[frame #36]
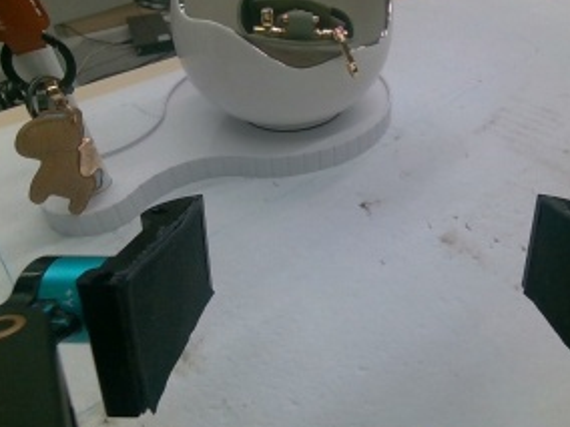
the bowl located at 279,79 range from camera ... 9.3 inches.
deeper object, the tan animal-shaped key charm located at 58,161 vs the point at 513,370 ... The tan animal-shaped key charm located at 58,161.
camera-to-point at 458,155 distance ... 11.1 inches.
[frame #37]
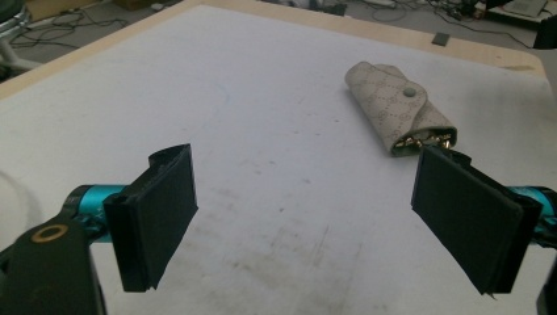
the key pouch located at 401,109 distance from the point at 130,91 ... 10.4 inches.
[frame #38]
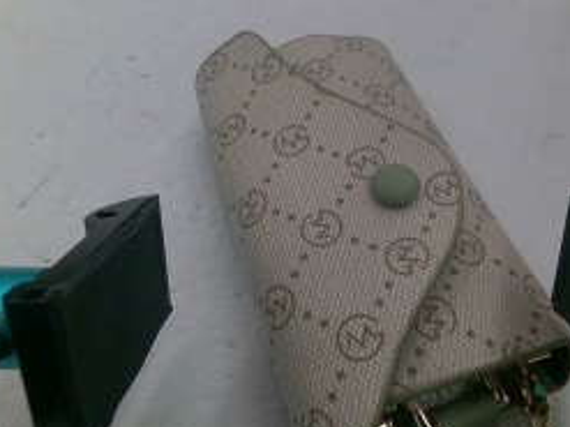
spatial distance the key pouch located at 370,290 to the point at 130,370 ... 1.7 inches.
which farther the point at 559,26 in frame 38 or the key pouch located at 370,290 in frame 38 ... The point at 559,26 in frame 38.
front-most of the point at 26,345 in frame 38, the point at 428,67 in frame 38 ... The point at 26,345 in frame 38.
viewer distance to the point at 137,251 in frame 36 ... 3.2 inches.
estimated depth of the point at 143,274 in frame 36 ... 3.0 inches.
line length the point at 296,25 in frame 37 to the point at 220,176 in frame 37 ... 12.3 inches.
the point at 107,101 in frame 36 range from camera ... 14.7 inches.
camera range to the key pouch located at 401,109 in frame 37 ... 9.2 inches.
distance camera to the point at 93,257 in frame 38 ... 3.1 inches.
